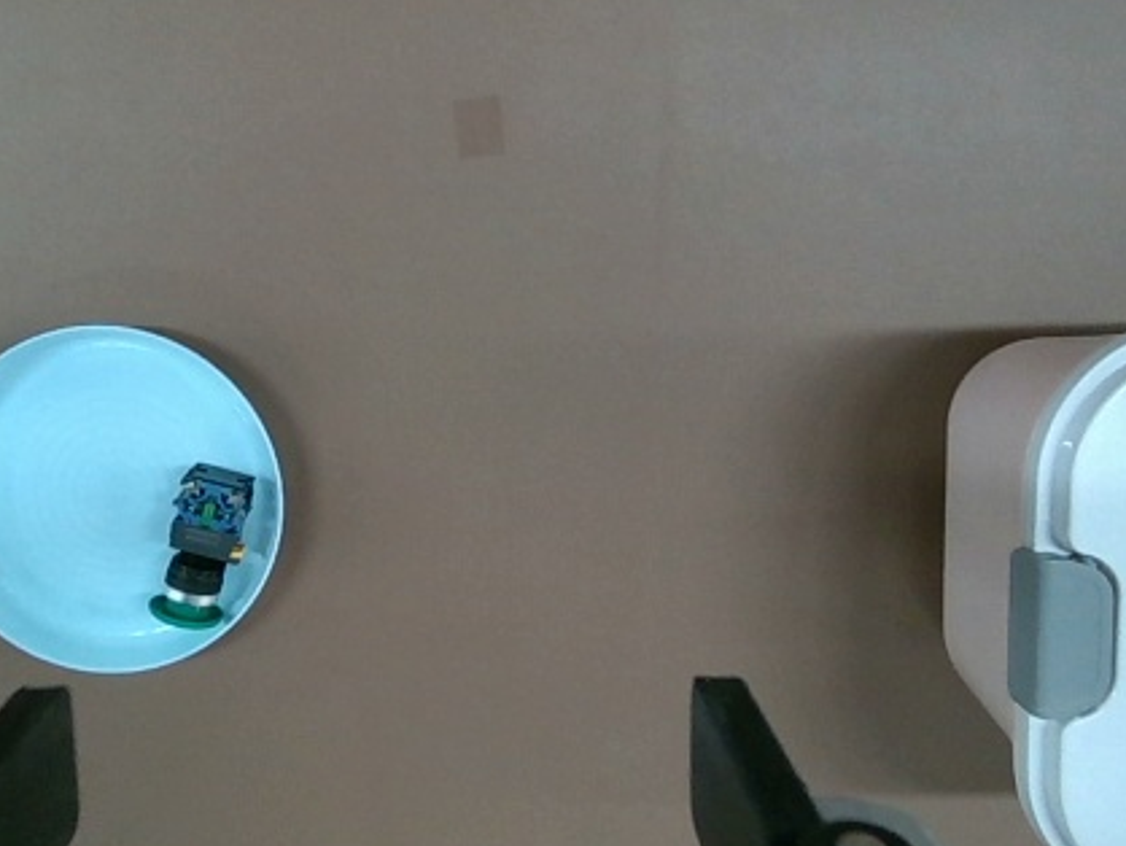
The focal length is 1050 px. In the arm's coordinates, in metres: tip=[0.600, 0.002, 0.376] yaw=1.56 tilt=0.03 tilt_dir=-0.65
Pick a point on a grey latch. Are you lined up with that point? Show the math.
Grey latch: at (1060, 591)
Where the gripper would land: (448, 344)
Offset right in the image ≈ 0.235 m
Offset up in the image ≈ -0.077 m
Image right, in the arm's axes = (cos(yaw), sin(yaw)) = (cos(1.56), sin(1.56)) = (0.011, 1.000)
Image up, in the arm's axes = (-sin(yaw), cos(yaw)) = (-1.000, 0.011)
Move = offset right · image right + offset up · image up = 0.235 · (0.011, 1.000) + (-0.077) · (-1.000, 0.011) = (0.080, 0.234) m
Target = tip + move = (0.600, 0.002) + (0.080, 0.234) = (0.680, 0.236) m
Distance to move = √(0.080² + 0.234²) = 0.247 m
Lined up (within 0.02 m)? 0.247 ≥ 0.02, so no
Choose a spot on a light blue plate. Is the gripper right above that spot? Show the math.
Light blue plate: at (65, 443)
Where the gripper would land: (448, 344)
Offset right in the image ≈ -0.203 m
Offset up in the image ≈ -0.048 m
Image right, in the arm's axes = (cos(yaw), sin(yaw)) = (cos(1.56), sin(1.56)) = (0.011, 1.000)
Image up, in the arm's axes = (-sin(yaw), cos(yaw)) = (-1.000, 0.011)
Move = offset right · image right + offset up · image up = -0.203 · (0.011, 1.000) + (-0.048) · (-1.000, 0.011) = (0.046, -0.204) m
Target = tip + move = (0.600, 0.002) + (0.046, -0.204) = (0.646, -0.202) m
Distance to move = √(0.046² + (-0.204)²) = 0.209 m
Lined up (within 0.02 m)? 0.209 ≥ 0.02, so no
